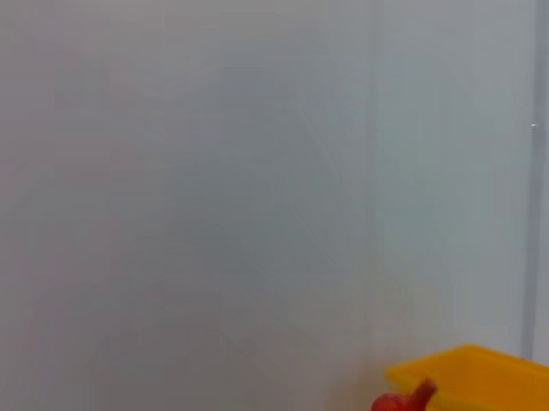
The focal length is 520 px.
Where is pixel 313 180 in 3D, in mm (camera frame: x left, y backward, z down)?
(-40, -463, -24)

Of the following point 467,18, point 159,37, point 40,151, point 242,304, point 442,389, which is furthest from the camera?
point 467,18

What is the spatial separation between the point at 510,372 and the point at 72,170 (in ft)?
1.41

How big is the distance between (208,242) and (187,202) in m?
0.04

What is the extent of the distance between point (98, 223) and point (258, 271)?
142 mm

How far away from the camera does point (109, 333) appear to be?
0.34m

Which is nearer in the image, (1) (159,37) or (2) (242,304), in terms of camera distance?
(1) (159,37)

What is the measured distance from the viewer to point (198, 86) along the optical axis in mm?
378

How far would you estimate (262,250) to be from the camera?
42.4 centimetres

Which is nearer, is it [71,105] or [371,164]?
[71,105]

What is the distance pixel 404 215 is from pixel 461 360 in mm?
155

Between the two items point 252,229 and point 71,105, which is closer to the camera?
point 71,105

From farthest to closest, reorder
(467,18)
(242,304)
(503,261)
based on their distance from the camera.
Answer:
1. (503,261)
2. (467,18)
3. (242,304)

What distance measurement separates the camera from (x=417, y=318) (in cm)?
58.6

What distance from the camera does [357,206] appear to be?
19.96 inches

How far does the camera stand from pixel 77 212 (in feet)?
1.05

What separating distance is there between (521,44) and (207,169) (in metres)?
0.56

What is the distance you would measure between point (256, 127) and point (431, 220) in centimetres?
27.9

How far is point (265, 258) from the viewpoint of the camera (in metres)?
0.43

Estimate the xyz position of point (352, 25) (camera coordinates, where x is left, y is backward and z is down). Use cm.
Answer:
(-7.8, -49.2, -17.1)

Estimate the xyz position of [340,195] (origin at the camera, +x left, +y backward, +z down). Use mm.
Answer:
(-68, -490, -11)

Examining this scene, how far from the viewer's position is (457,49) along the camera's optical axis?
62.2 centimetres

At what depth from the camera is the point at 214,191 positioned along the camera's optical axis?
0.39 m
